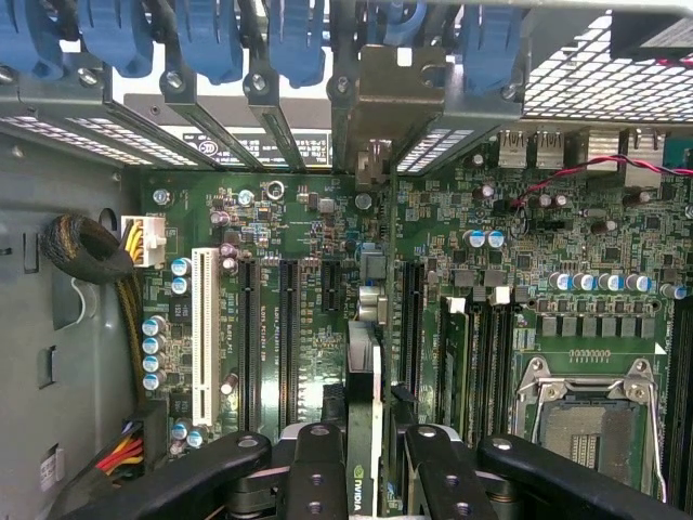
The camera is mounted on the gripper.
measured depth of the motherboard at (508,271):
21.7 centimetres.
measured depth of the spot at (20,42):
8.9 centimetres.
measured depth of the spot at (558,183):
21.4 centimetres.
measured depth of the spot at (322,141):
15.1 centimetres.
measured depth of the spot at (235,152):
17.0 centimetres.
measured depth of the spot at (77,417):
17.4 centimetres.
